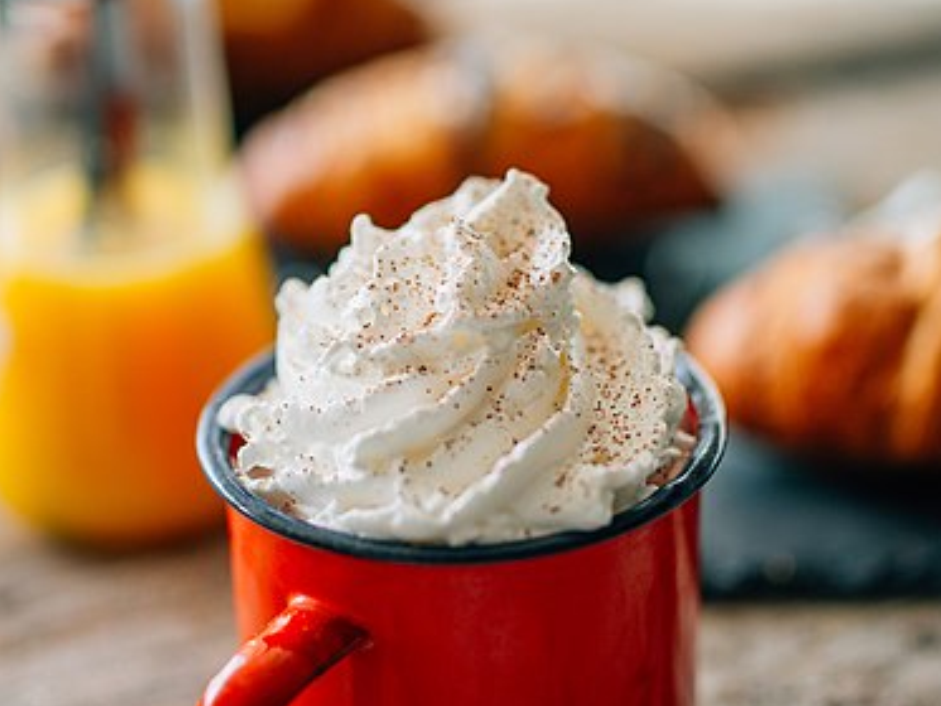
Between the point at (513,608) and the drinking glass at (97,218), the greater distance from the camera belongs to the drinking glass at (97,218).
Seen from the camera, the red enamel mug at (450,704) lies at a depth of 42.9 cm.
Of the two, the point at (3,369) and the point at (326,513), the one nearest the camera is the point at (326,513).
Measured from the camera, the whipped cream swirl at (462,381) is 42.9 cm away.
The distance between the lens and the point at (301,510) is 43.0 cm.
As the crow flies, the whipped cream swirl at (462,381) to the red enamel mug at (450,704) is 5.3 cm.
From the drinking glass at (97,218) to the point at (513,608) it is 16.2 cm.
